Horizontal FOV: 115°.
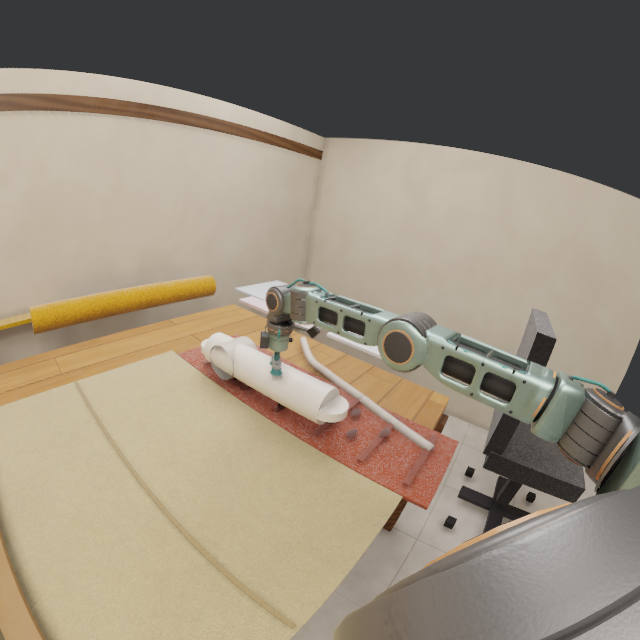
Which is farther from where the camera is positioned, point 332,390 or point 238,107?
point 238,107

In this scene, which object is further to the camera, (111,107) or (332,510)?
(111,107)

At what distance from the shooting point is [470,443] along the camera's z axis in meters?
1.944

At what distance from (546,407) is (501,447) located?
88.2 centimetres

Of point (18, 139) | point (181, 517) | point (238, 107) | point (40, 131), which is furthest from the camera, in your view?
point (238, 107)

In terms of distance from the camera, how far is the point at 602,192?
1318 millimetres

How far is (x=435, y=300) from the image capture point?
7.101 ft

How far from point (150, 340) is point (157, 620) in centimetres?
103.6

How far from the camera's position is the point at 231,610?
347mm

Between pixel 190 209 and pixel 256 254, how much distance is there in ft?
2.174

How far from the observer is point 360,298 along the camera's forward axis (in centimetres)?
251.7

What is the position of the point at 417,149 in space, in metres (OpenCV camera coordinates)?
(0.692, -1.209, 1.975)

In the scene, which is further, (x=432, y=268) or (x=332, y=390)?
(x=432, y=268)

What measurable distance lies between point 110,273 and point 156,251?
0.294 meters

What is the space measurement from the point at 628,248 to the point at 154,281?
2.879 meters

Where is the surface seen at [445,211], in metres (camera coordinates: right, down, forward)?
(0.855, -0.740, 1.980)

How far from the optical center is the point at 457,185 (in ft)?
6.187

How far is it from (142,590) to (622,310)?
2503mm

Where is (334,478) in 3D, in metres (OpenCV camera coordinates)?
(0.034, 0.366, 0.677)

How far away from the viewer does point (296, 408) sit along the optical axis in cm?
78.4

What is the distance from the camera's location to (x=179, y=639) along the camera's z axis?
273 mm

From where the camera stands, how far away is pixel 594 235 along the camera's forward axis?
1.421 meters

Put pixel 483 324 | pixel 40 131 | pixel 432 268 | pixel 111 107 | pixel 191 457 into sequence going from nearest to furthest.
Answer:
pixel 191 457, pixel 40 131, pixel 111 107, pixel 483 324, pixel 432 268
